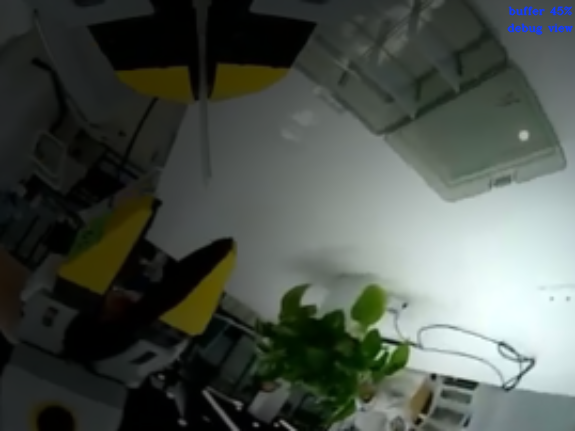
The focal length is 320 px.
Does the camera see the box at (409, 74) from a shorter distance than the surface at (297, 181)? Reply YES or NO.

YES

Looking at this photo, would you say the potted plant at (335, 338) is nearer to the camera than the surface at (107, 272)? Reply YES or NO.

NO

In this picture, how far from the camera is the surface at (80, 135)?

About 2.448 meters from the camera.

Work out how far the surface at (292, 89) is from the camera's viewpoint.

Approximately 0.360 meters.

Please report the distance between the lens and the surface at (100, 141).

Around 2.540 meters.

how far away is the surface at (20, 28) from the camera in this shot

The surface at (20, 28) sits about 0.155 meters away.

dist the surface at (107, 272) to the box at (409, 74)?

Best guess: 0.295 meters.

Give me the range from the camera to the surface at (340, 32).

Roughly 0.267 meters.

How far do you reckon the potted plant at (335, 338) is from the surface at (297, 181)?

Best guess: 0.327 meters.

